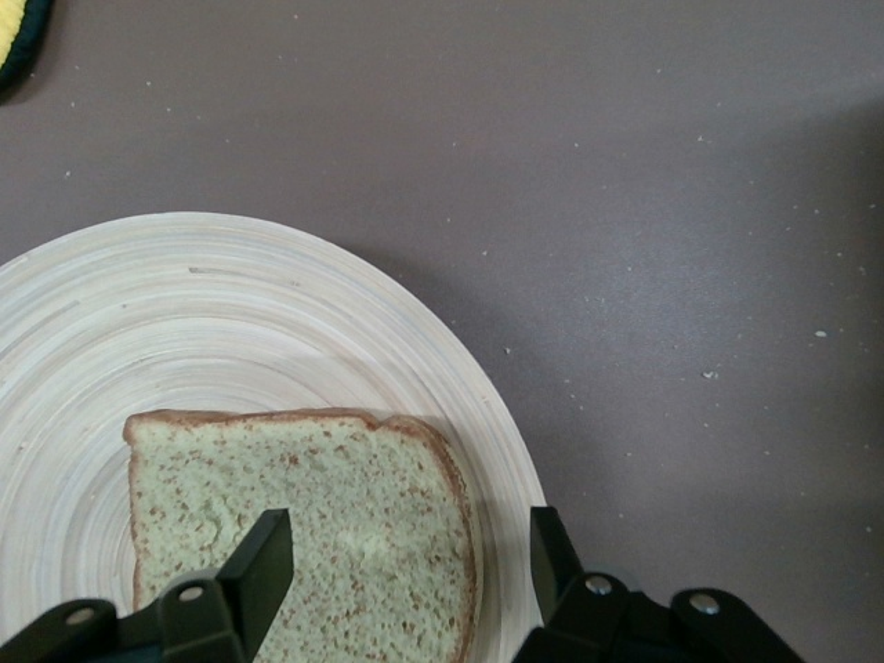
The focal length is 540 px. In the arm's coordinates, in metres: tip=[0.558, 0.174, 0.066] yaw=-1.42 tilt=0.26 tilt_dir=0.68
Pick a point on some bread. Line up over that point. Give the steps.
Bread: at (373, 491)
Spot straight below the gripper: (423, 510)
Gap right in the image ≈ -0.018 m
Gap up in the image ≈ 0.006 m
Image right, in the arm's axes = (cos(yaw), sin(yaw)) = (cos(-1.42), sin(-1.42)) = (0.150, -0.989)
Image up, in the arm's axes = (-sin(yaw), cos(yaw)) = (0.989, 0.150)
Move = gap right × image right + gap up × image up = -0.018 × (0.150, -0.989) + 0.006 × (0.989, 0.150) = (0.003, 0.019) m
New position = tip + move = (0.558, 0.174) + (0.003, 0.019) = (0.561, 0.193) m
Distance to move = √(0.003² + 0.019²) = 0.019 m
Lined up already (within 0.02 m)? 0.019 < 0.02, so yes
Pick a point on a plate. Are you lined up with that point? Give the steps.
Plate: at (185, 310)
Spot straight below the gripper: (423, 510)
Gap right in the image ≈ -0.105 m
Gap up in the image ≈ 0.078 m
Image right, in the arm's axes = (cos(yaw), sin(yaw)) = (cos(-1.42), sin(-1.42)) = (0.150, -0.989)
Image up, in the arm's axes = (-sin(yaw), cos(yaw)) = (0.989, 0.150)
Move = gap right × image right + gap up × image up = -0.105 × (0.150, -0.989) + 0.078 × (0.989, 0.150) = (0.061, 0.116) m
New position = tip + move = (0.558, 0.174) + (0.061, 0.116) = (0.619, 0.290) m
Distance to move = √(0.061² + 0.116²) = 0.131 m
Lined up (within 0.02 m)? 0.131 ≥ 0.02, so no
